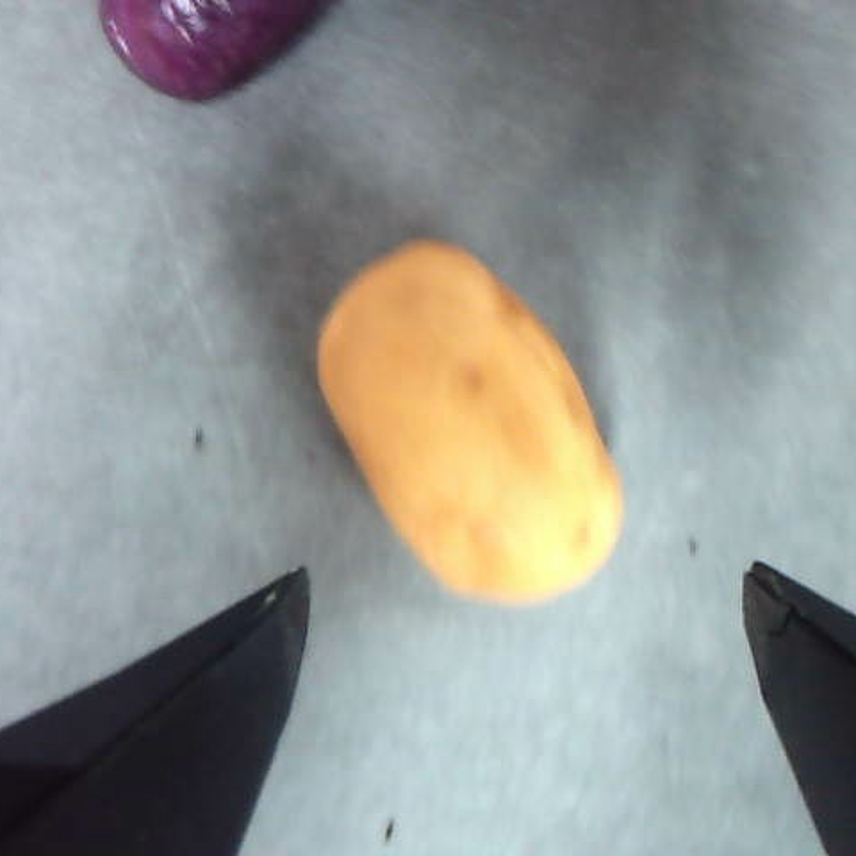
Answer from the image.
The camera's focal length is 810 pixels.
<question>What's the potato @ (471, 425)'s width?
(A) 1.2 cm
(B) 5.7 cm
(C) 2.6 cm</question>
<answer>B</answer>
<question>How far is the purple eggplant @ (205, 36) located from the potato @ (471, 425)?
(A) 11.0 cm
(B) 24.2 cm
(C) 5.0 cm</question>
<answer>A</answer>
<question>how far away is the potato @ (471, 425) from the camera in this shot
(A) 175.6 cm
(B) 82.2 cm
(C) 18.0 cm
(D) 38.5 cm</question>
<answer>C</answer>
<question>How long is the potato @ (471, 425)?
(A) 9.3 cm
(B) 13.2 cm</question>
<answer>A</answer>
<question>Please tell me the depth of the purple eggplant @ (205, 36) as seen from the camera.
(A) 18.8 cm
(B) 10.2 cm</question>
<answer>A</answer>
